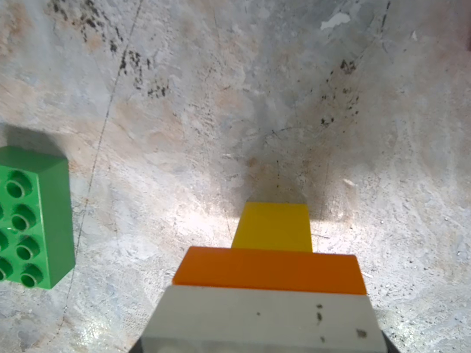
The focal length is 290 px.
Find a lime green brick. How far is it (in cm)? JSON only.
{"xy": [19, 179], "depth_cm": 12.9}
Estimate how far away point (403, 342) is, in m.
0.17
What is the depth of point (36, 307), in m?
0.19
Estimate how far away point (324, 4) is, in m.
0.12
